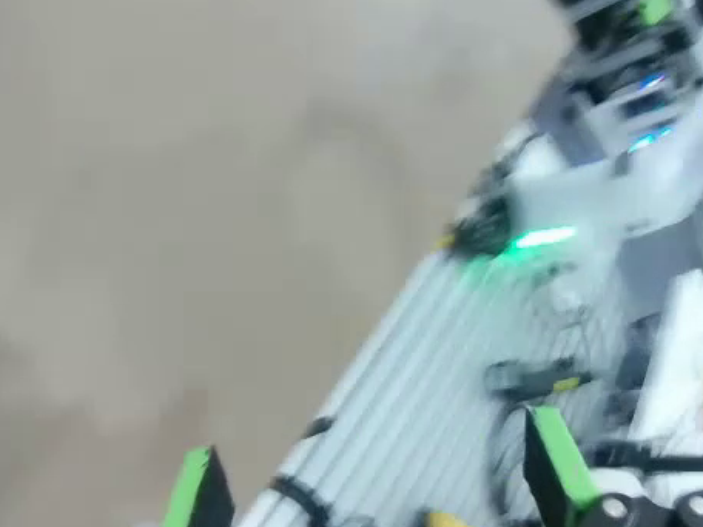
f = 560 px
Distance of the spot at (378, 204) from the lens?
A. 19.2cm
B. 55.1cm
C. 32.5cm
B. 55.1cm

Estimate depth: the spot at (42, 287).
A. 33.2cm
B. 21.7cm
C. 14.2cm
A. 33.2cm

So how far away from us is the spot at (261, 50) in this picture?
A. 27.1cm
B. 48.7cm
C. 87.7cm
D. 15.1cm
B. 48.7cm

Camera-to-spot at (28, 231) range?
A. 33.1cm
B. 71.9cm
A. 33.1cm

So how far away from us is the spot at (247, 305) in this picture?
A. 44.1cm
B. 24.6cm
A. 44.1cm

How far is the spot at (472, 91) away from the spot at (28, 231)?
A. 118.1cm
B. 75.2cm
C. 47.9cm
D. 30.5cm
C. 47.9cm

